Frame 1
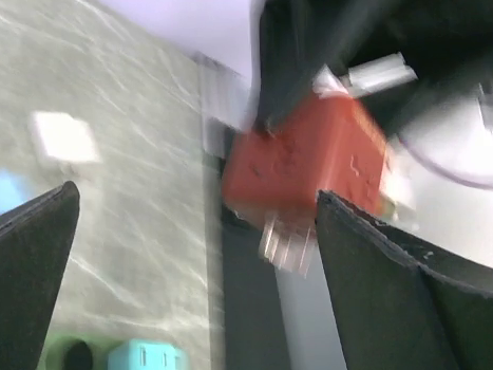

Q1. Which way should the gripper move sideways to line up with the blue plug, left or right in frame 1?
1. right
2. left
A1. 2. left

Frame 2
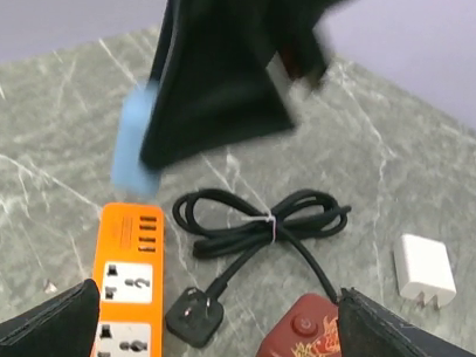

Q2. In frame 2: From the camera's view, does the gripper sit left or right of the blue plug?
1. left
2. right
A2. 2. right

